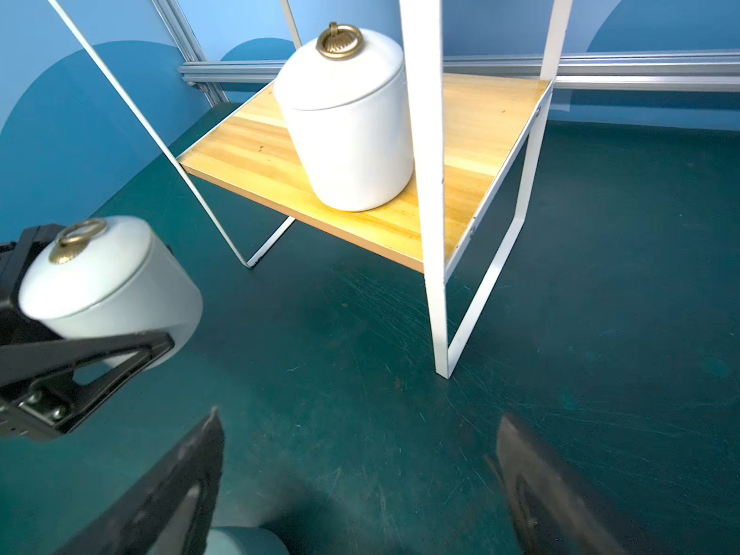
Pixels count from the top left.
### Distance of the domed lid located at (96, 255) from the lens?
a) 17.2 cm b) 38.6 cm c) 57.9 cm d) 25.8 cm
a) 17.2 cm

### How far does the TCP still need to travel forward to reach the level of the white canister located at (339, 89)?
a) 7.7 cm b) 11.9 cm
b) 11.9 cm

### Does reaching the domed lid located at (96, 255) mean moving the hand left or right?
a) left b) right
a) left

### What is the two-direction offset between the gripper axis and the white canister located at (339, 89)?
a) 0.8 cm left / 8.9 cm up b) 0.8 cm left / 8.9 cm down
a) 0.8 cm left / 8.9 cm up

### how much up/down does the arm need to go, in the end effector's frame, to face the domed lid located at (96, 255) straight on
1.4 cm up.

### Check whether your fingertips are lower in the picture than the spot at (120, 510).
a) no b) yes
a) no

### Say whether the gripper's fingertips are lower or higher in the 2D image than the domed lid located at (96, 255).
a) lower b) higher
a) lower

